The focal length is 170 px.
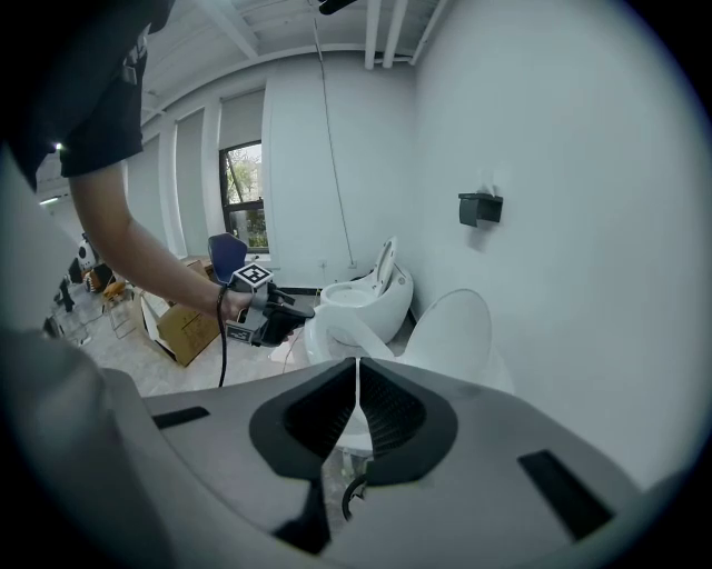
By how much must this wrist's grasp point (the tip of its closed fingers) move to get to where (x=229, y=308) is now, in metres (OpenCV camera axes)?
(-0.254, 0.003, 0.182)

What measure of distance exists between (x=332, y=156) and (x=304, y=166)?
30.3 cm

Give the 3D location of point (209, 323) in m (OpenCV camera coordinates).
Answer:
(-1.297, 0.377, 1.158)

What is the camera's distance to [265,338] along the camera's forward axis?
1.071ft

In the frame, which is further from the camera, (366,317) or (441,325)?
(366,317)

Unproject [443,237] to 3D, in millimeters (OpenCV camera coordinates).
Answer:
(542, -282, 1029)

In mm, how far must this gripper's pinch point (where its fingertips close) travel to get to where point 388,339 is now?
1272

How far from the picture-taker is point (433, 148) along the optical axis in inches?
40.54

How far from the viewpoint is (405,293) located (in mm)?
1112

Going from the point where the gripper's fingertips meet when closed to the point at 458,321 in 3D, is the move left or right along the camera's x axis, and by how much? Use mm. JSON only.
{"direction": "right", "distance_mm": 291}

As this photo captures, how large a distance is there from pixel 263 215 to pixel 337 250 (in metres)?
1.20

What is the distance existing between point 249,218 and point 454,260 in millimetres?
2477

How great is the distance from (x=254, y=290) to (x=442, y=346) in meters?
0.55

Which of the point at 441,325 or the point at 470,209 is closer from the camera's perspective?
the point at 441,325

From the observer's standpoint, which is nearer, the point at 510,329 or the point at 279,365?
the point at 510,329

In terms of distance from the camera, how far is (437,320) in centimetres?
54.3

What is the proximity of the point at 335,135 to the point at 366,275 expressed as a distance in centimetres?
153.1

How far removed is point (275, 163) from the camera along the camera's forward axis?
1.49 metres

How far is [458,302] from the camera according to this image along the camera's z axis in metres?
0.45

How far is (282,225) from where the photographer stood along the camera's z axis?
1744 mm

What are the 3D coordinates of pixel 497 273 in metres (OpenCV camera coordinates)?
(0.554, -0.026, 0.576)

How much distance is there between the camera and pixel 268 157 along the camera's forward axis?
1451mm

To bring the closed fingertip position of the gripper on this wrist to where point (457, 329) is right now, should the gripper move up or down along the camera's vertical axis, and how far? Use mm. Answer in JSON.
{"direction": "down", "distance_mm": 90}

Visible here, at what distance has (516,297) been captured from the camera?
47.7 cm

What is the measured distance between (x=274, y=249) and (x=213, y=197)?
1189 mm

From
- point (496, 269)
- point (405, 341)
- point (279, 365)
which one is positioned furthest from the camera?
point (405, 341)

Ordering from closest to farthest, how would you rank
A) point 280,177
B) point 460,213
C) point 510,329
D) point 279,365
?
point 510,329 < point 460,213 < point 279,365 < point 280,177
